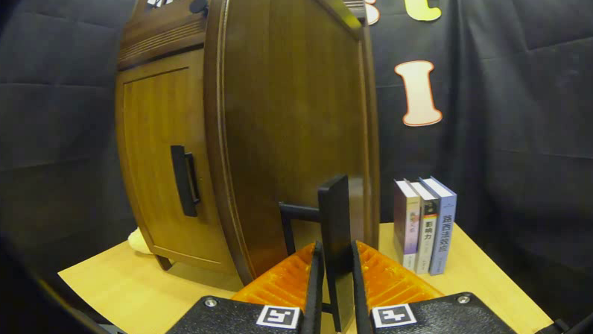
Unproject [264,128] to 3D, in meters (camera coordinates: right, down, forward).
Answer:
(-0.018, -0.023, 0.126)

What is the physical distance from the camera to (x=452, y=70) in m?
0.661

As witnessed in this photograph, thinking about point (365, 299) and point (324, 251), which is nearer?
point (365, 299)

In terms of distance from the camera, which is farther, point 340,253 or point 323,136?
point 323,136

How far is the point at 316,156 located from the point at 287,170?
0.124 feet

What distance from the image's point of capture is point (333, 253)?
112 mm

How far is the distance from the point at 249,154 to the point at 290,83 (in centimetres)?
6.1

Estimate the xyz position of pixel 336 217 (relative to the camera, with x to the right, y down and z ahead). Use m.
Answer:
(0.019, 0.029, 0.118)

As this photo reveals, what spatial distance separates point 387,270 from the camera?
9.7cm

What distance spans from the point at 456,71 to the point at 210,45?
2.921 feet

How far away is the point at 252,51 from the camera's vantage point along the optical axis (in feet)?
0.363

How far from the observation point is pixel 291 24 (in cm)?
13.6

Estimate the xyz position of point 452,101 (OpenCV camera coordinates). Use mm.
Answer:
(547, -250, 685)

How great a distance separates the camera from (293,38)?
0.139 meters

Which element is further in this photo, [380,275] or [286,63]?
[286,63]

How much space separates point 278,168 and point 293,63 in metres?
0.077

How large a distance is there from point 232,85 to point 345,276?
0.127 metres

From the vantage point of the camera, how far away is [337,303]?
11.9 centimetres

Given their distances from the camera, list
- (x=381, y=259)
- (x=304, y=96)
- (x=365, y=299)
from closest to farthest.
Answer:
1. (x=365, y=299)
2. (x=381, y=259)
3. (x=304, y=96)

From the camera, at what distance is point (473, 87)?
63.1cm

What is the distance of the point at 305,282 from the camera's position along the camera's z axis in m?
0.095

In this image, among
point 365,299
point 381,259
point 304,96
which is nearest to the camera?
point 365,299

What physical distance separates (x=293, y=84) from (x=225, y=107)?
0.203ft
